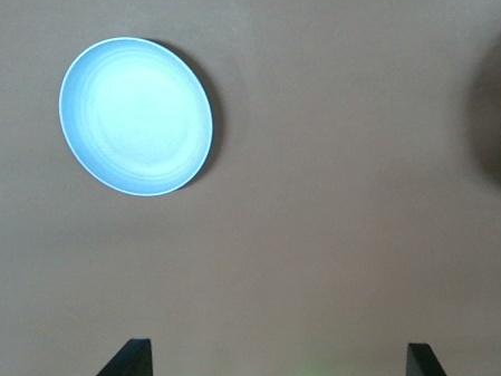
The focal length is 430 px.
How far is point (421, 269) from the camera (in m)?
0.609
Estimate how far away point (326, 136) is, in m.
0.555
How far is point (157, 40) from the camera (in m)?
0.531
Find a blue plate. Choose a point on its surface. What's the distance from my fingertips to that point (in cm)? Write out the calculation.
Where the fingertips would meet: pixel (279, 367), depth: about 16.4 cm
Blue plate: pixel (136, 113), depth: about 55.6 cm
Ahead = object depth - fingertip depth = 55.6 - 16.4 = 39.2 cm
Right of the fingertips: about -20.9 cm
Down from the fingertips: about -18.0 cm
Distance = sqrt(ahead^2 + right^2 + down^2) = sqrt(39.2^2 + (-20.9)^2 + (-18.0)^2) = 47.9 cm
